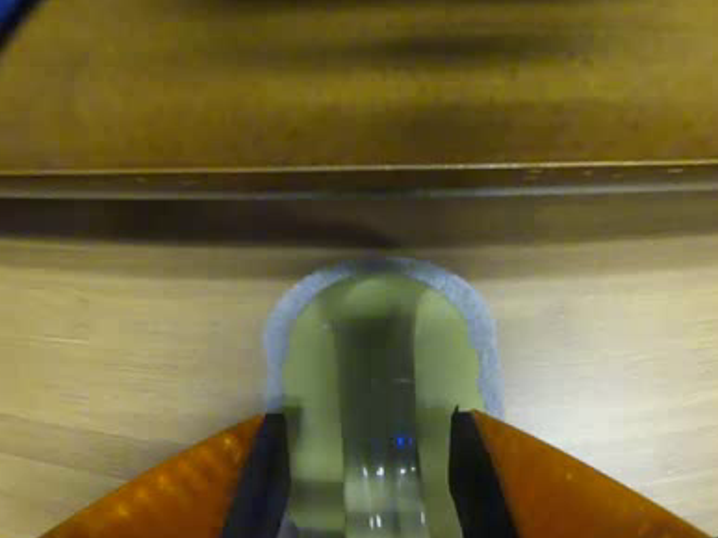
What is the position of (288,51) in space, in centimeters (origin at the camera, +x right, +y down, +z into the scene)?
(-1.3, -4.4, 10.1)

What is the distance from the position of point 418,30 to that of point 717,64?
5.7 centimetres

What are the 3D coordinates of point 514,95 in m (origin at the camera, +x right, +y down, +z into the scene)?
(0.026, -0.032, 0.094)

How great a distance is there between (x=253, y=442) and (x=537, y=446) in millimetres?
64

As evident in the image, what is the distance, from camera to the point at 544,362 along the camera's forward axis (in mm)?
193

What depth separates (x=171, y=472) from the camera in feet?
0.388

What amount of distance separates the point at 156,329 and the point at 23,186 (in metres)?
0.118

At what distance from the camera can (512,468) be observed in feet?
0.385

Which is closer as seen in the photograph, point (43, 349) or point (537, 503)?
point (537, 503)

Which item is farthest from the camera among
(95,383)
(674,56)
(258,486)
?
(95,383)

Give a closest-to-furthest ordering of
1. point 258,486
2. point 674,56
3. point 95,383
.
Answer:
point 674,56 < point 258,486 < point 95,383

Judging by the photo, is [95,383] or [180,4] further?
[95,383]

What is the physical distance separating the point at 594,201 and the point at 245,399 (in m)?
0.145

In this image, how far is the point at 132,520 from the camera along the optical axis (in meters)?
0.096

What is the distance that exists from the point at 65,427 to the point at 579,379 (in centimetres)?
18.2

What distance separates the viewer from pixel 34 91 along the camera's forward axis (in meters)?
0.103

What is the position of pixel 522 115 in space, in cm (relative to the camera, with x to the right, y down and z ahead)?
(2.6, -2.8, 9.2)

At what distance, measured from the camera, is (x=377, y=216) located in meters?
0.212

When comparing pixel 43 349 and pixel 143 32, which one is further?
pixel 43 349

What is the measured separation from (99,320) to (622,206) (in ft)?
0.647

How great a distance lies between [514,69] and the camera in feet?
0.313

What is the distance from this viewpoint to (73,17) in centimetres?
11.0

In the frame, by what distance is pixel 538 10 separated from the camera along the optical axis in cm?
10.0
